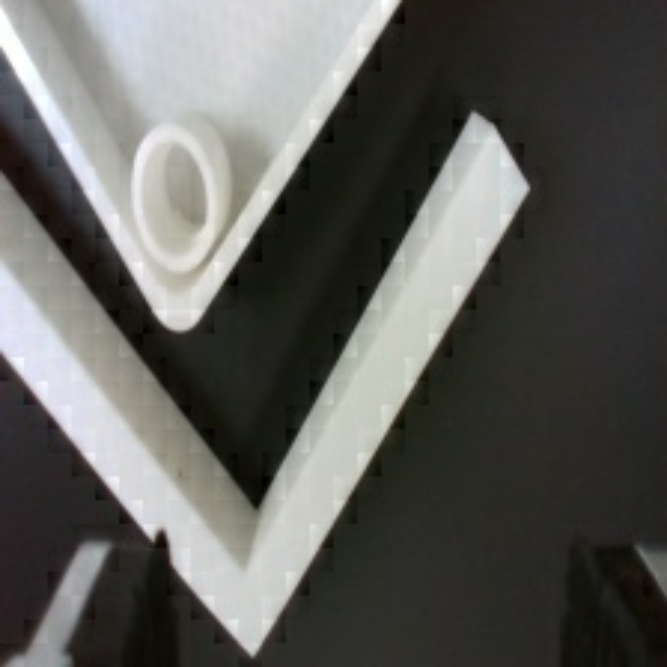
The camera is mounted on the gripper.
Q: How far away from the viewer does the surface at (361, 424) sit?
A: approximately 20.1 cm
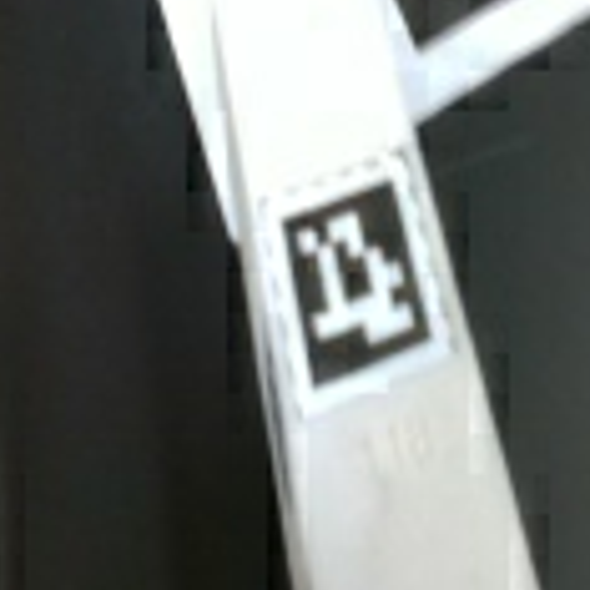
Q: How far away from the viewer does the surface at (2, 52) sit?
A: approximately 19.0 cm
